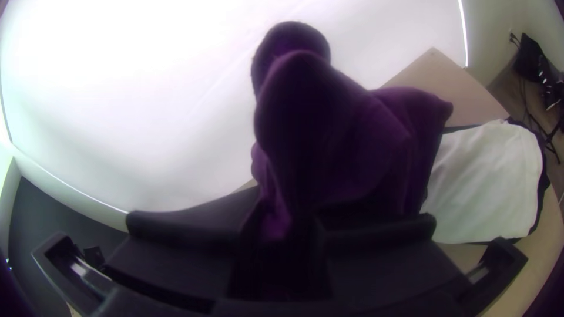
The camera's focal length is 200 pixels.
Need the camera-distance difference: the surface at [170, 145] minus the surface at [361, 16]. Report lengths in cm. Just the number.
18.0
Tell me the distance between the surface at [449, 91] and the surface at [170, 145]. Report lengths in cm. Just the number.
75.7
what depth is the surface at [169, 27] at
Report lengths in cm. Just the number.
34.1
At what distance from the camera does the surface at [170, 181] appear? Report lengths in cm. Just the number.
71.0
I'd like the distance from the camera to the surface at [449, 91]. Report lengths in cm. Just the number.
28.9
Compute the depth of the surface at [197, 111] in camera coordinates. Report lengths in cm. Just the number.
51.1
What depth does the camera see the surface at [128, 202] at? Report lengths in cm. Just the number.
80.7
